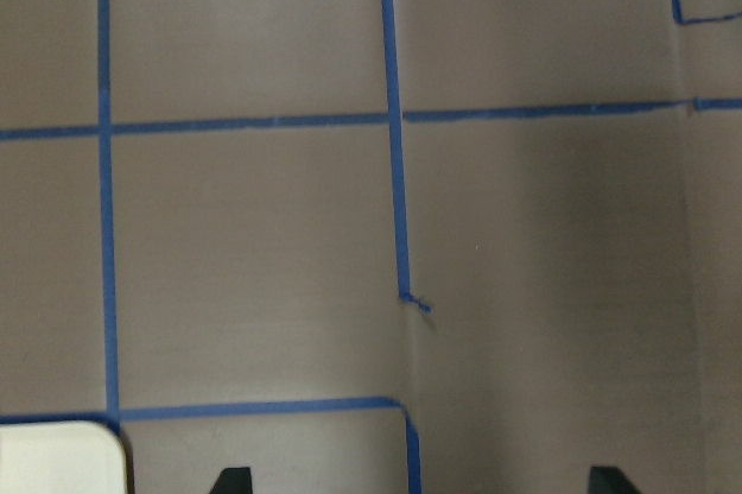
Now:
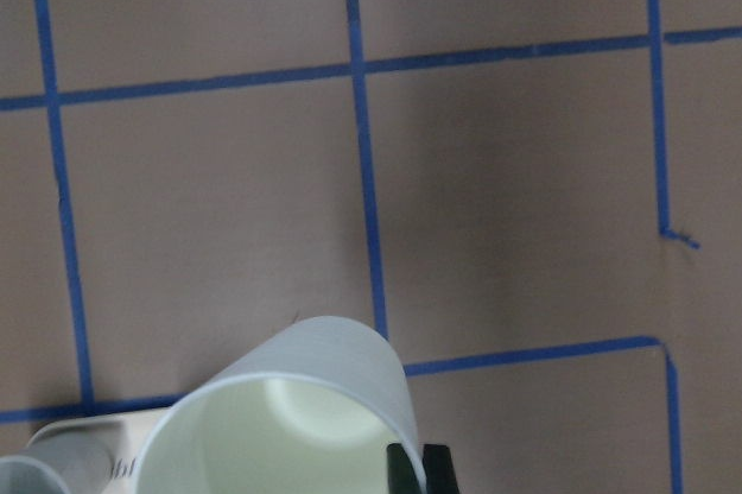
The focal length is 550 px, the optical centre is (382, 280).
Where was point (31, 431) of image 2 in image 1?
out of view
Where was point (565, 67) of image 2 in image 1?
[306, 137]
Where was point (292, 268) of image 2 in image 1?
[24, 314]
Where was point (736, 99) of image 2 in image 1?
[474, 175]
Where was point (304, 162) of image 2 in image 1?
[47, 212]
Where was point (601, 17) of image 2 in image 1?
[342, 94]
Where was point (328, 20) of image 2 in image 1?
[83, 85]
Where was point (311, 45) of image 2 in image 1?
[65, 106]
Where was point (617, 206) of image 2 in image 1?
[352, 271]
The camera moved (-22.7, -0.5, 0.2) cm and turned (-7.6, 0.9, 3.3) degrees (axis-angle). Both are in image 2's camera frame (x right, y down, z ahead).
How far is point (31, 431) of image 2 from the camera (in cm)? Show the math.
Same point in image 1: out of view, so can't triangulate
Estimated depth ≈ 44.2 cm
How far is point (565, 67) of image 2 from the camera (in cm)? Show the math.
Same point in image 1: (306, 137)
Lens distortion: small
Without the rotation = (306, 137) rotated by (7.6, -0.9, -3.3) degrees = (283, 61)
Shift in x = 283 - 565 = -282 px
Pixels from centre = 283 - 382 = -99 px
Depth = (focal length · move right - pixels from centre · move ahead) / shift = (550 · (-22.7) - (-99) · 0.2) / (-282) = (-12485 - (-19.8)) / (-282) = -12465.2 / (-282) = 44.2 cm
